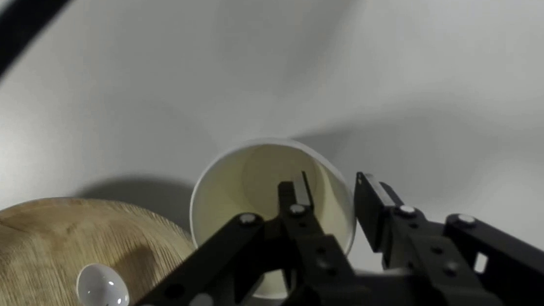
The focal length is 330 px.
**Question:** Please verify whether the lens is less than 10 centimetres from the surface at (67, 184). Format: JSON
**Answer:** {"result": false}

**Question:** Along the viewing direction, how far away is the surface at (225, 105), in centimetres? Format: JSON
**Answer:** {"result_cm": 24.1}

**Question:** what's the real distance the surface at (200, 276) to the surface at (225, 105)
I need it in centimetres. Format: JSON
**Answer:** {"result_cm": 16.5}

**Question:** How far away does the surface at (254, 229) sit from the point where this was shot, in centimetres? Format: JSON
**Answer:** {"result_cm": 11.3}

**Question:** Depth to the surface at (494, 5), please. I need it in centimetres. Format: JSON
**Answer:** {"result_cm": 21.9}

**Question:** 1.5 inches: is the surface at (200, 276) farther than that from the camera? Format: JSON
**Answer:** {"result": true}

